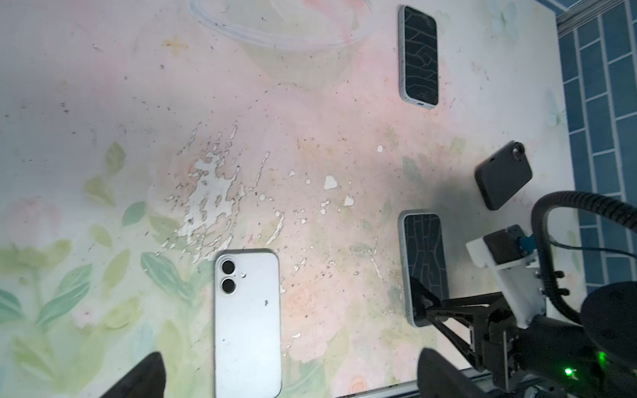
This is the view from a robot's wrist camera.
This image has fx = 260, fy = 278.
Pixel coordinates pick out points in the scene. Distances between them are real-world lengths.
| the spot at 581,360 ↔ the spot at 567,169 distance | 54.7 cm |
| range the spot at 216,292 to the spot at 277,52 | 28.4 cm |
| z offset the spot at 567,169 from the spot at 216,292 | 38.2 cm |
